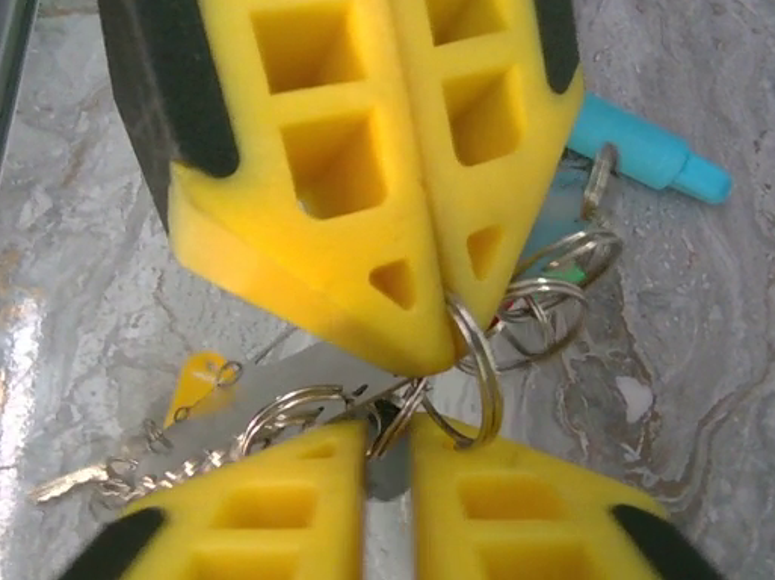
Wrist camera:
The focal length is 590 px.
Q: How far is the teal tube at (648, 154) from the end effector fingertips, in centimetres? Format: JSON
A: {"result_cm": 28.5}
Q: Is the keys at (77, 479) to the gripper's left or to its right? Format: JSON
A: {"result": "left"}
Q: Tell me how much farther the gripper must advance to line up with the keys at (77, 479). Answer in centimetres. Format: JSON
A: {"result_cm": 8.7}
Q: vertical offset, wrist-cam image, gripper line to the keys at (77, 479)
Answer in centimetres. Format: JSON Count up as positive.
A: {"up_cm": -10.8}
